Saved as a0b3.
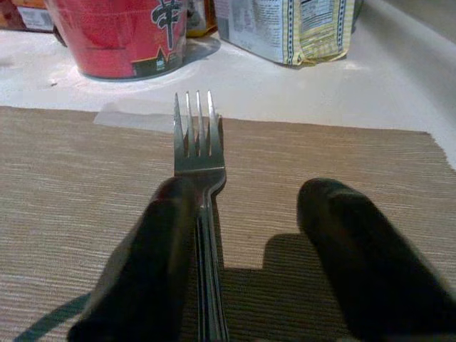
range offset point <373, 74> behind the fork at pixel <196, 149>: 9.3 cm.
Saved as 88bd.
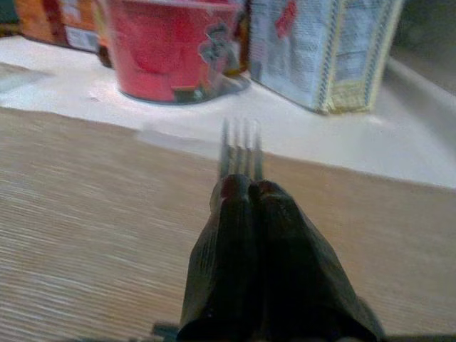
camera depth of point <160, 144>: 19.3 cm.
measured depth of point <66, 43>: 41.0 cm.
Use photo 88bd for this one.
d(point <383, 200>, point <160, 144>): 14.1 cm.
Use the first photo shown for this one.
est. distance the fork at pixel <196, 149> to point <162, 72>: 13.3 cm.
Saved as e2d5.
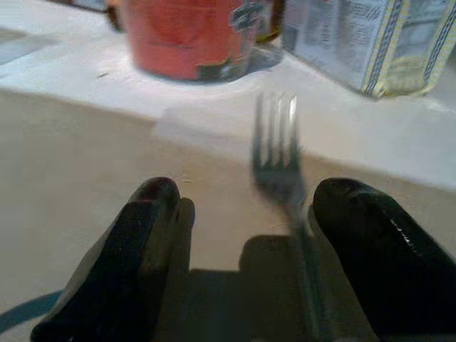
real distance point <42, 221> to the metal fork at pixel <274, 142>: 11.7 cm.
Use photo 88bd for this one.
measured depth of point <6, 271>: 10.0 cm.
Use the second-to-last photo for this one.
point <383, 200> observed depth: 16.0 cm.
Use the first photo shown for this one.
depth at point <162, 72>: 25.8 cm.
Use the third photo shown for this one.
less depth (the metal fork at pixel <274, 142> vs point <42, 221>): Point <42, 221>.
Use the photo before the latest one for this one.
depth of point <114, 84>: 29.8 cm.
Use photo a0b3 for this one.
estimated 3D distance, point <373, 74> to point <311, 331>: 23.4 cm.
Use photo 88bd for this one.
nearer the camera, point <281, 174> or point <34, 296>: Point <34, 296>.
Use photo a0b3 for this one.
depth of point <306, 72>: 26.0 cm.
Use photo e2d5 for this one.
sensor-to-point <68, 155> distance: 13.6 cm.
